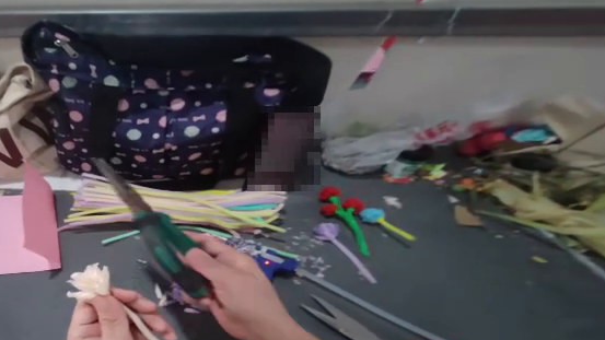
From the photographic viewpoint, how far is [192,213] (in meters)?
0.501

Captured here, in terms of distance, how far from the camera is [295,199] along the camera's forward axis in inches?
24.57

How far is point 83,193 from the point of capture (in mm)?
463

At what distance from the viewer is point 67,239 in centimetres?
43.5

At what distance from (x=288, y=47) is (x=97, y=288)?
0.466 m

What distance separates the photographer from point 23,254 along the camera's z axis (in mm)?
360

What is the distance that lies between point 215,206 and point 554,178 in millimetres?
526

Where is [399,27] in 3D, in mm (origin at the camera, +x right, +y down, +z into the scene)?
(94, -217, 608)

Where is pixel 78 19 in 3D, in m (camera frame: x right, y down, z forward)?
(-0.305, -0.288, 0.510)

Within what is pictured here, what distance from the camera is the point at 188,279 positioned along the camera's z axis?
0.252m

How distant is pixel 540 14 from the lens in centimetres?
68.5

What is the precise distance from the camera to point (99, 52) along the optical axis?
44.2cm

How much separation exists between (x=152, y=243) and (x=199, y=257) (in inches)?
2.05

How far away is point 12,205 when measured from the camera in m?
0.432

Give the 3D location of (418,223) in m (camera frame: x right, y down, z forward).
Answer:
(0.168, 0.116, 0.652)
